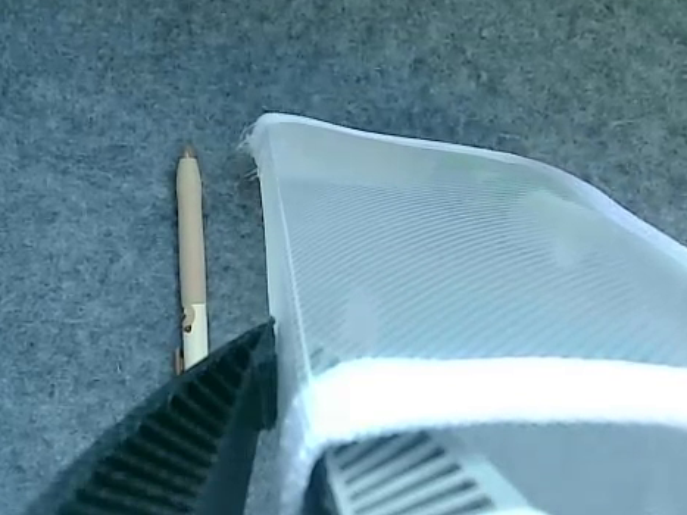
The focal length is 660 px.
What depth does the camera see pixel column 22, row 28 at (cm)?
approximately 29.1 centimeters
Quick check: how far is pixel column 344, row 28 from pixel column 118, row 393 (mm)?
approximately 193 millimeters
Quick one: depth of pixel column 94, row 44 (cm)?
approximately 29.4 centimeters
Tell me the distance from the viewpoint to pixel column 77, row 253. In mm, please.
approximately 289 millimeters
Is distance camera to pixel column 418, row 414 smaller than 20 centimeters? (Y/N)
Y
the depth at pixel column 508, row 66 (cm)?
approximately 30.8 centimeters
